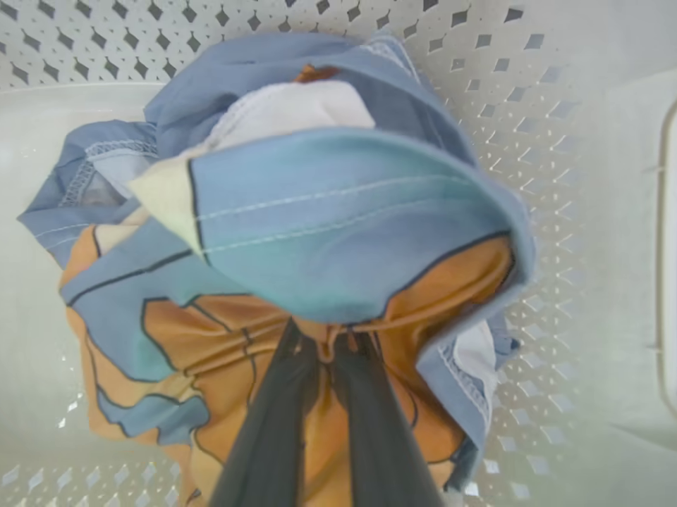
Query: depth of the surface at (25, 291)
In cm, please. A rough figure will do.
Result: 15 centimetres
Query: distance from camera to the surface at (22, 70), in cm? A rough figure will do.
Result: 12 centimetres
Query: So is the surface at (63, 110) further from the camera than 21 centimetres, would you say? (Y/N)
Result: N
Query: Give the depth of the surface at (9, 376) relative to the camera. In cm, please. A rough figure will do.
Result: 15 centimetres
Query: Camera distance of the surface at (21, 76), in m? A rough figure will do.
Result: 0.13 metres
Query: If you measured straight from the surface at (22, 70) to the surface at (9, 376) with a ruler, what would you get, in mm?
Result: 128 millimetres
